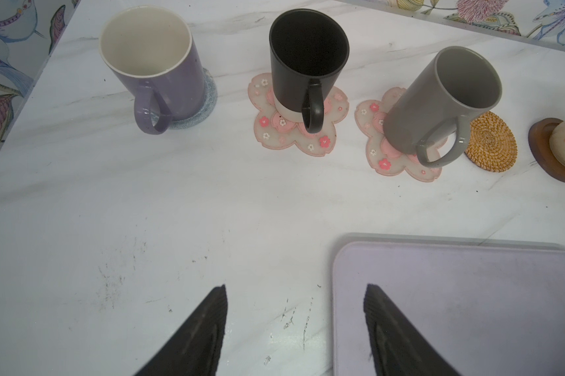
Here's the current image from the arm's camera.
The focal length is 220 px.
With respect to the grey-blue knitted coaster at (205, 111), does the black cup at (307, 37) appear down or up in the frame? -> Up
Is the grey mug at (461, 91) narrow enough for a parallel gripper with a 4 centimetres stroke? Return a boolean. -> False
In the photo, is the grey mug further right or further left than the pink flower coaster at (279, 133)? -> Right
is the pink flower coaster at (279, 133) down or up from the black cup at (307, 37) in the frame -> Down
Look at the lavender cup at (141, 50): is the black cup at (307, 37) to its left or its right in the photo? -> Right
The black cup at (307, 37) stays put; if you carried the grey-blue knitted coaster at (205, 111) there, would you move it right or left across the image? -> Right
